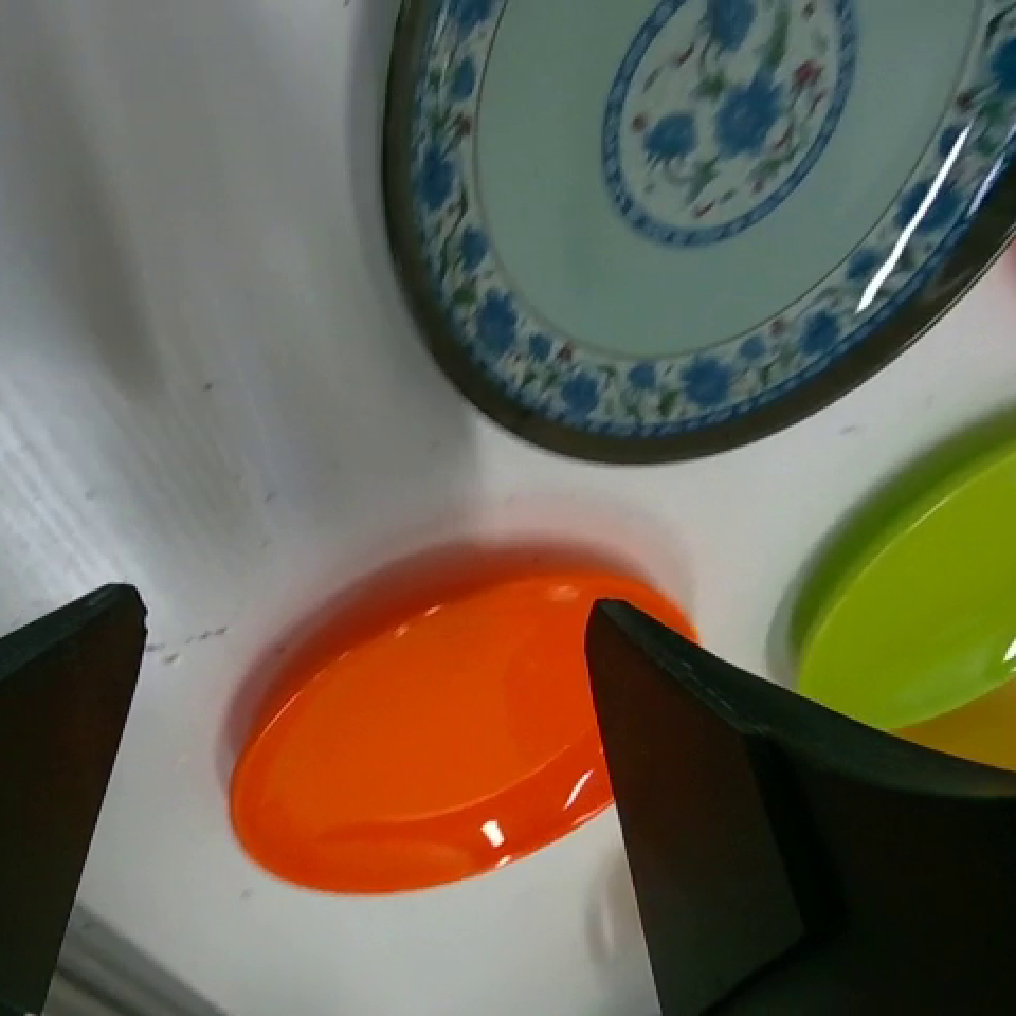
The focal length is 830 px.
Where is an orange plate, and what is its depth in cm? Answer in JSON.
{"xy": [437, 722], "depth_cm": 25.7}
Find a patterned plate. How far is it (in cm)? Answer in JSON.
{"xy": [712, 191], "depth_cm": 17.0}
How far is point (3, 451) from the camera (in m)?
0.16
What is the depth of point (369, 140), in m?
0.14
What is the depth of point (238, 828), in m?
0.24
